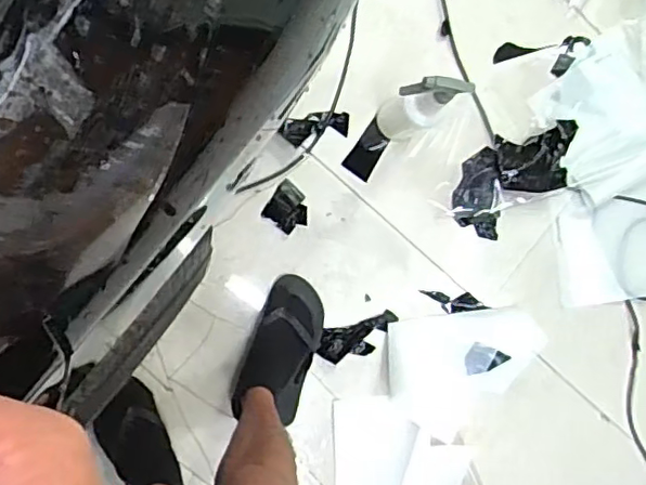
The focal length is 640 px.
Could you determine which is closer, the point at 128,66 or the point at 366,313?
the point at 128,66

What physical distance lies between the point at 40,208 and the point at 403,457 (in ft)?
3.800

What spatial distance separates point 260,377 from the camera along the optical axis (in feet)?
4.024

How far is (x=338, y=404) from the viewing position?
124.7 cm

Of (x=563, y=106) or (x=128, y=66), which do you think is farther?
(x=563, y=106)

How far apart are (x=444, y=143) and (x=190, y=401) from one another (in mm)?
697

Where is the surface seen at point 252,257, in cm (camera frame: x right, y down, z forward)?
(-13.4, 2.8, 121.9)

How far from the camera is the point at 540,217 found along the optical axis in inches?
50.91

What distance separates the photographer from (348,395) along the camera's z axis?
4.093ft

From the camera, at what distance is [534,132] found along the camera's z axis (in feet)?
4.208

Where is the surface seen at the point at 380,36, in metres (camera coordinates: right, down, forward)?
(0.112, -0.399, 1.246)

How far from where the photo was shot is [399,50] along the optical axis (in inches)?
49.20

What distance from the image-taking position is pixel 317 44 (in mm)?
340

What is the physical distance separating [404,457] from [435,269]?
373 millimetres

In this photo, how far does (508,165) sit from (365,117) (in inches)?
11.90

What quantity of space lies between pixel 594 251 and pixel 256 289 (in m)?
0.705

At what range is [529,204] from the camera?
128.9 centimetres

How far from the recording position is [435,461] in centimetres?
126.3

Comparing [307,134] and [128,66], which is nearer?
[128,66]

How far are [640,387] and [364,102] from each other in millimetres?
1030

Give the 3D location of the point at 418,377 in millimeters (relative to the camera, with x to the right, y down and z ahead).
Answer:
(185, 260, 1243)
